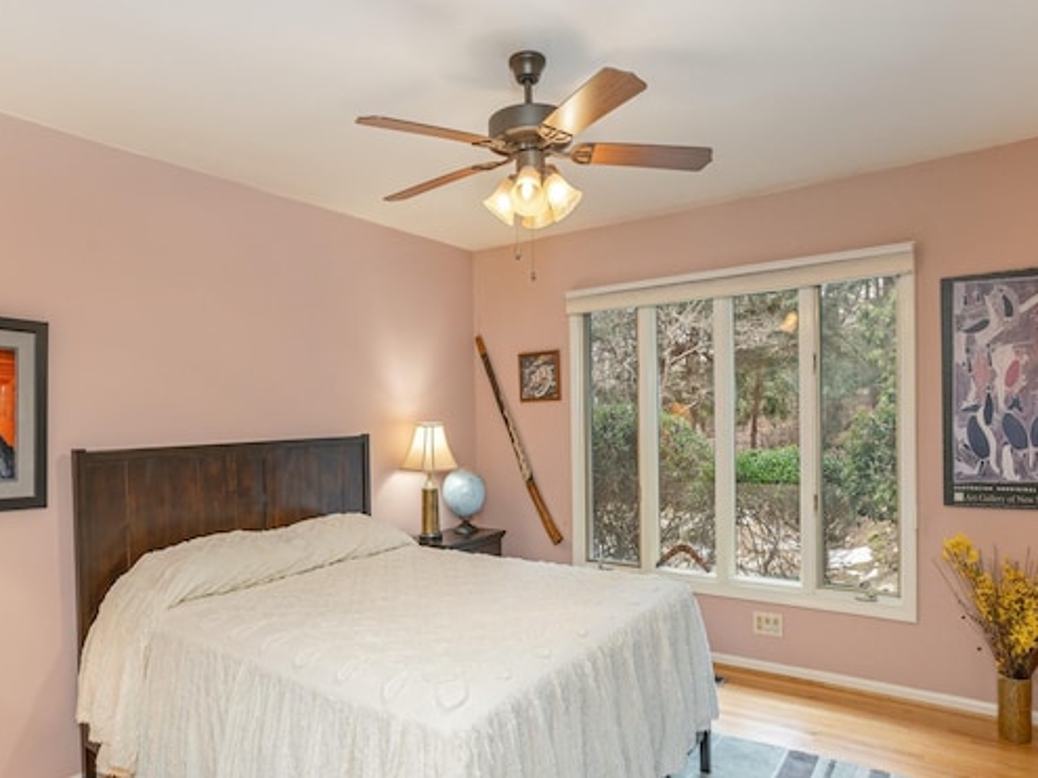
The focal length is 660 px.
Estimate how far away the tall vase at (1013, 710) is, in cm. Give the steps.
Endpoints: (1015, 677), (1014, 744)
Physical span ≈ 28.4 cm
Span in the image = √((1015 - 1014)² + (744 - 677)²) = 67 px
Depth = focal length × physical span / span in the image = 660 × 28.4 / 67 = 279.8 cm
